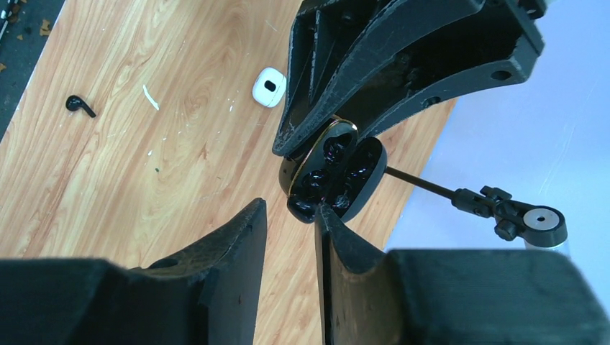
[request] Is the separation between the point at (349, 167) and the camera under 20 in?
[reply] Yes
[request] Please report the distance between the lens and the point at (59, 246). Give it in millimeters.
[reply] 379 mm
